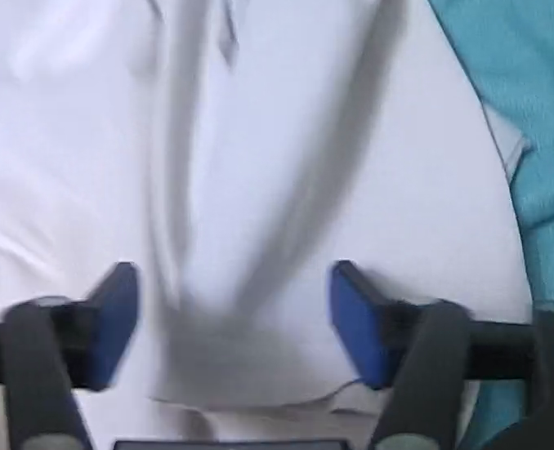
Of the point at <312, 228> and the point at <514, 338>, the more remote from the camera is the point at <312, 228>.
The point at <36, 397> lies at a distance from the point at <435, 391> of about 49 mm.
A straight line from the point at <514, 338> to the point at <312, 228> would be 95 mm long.
